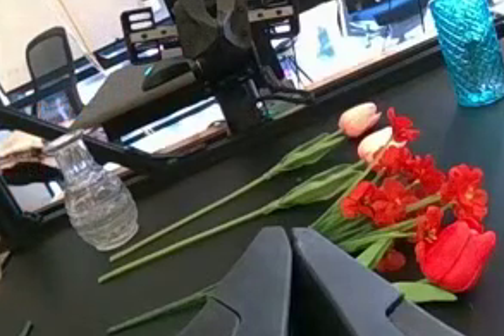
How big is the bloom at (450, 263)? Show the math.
Physical size ≈ 4.0 cm
Opposite edges: (438, 285), (470, 228)
Size in the image = sqrt((470 - 438)^2 + (285 - 228)^2) = 65 px
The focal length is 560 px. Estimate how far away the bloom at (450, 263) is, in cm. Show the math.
Depth = focal length * physical size / size in the image = 560 * 4.0 / 65 = 34.5 cm
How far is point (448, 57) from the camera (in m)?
0.58
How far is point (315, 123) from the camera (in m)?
0.74
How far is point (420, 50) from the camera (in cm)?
79.0
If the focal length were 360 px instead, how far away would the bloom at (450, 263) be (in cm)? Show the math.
Depth = focal length * physical size / size in the image = 360 * 4.0 / 65 = 22.2 cm
